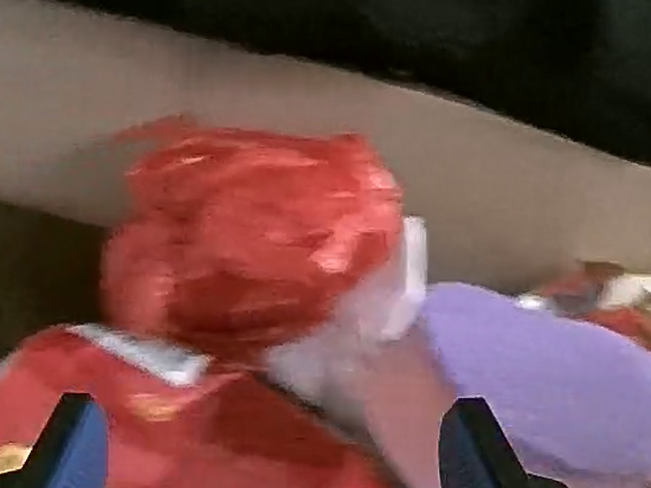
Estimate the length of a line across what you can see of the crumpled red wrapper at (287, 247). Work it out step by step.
Real size ≈ 10.0 cm
Edge pixels: (112, 235), (398, 255)
Size in pixels = √((398 − 112)² + (255 − 235)²) = 287 px
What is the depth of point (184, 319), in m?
0.231
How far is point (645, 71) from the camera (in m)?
0.240
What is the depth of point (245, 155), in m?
0.241
